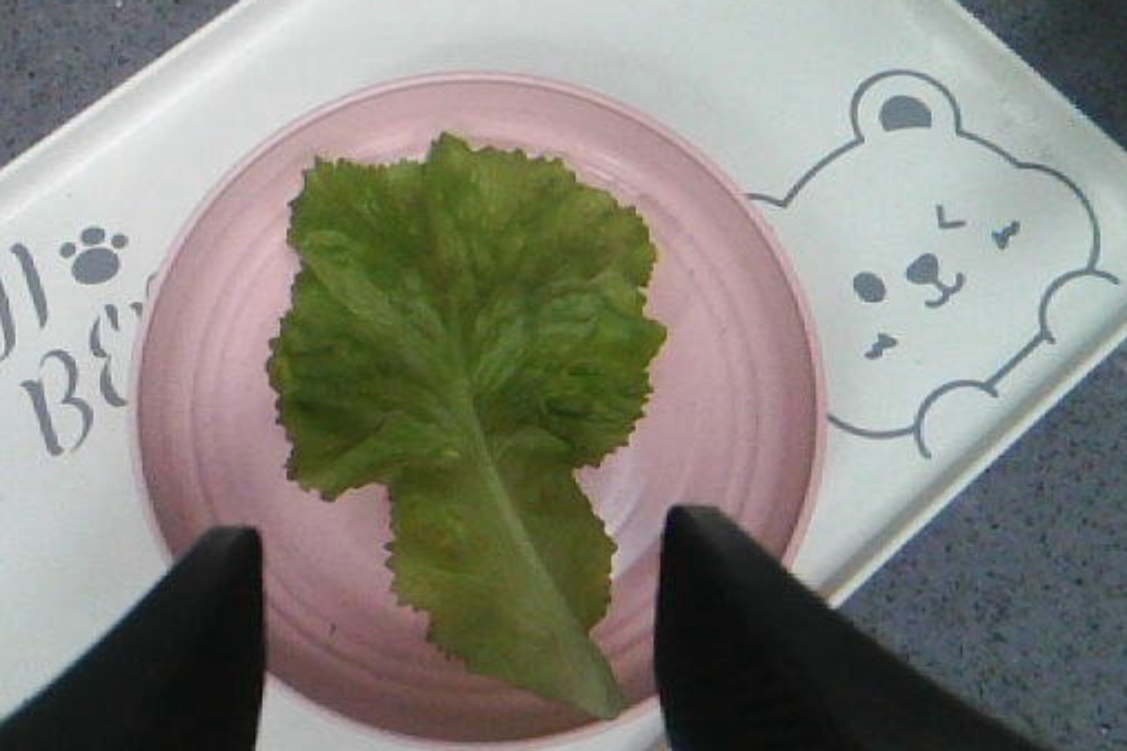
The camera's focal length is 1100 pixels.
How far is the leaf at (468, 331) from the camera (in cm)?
32.5
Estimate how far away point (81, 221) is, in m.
0.353
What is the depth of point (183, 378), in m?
0.325
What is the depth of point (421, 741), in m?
0.282
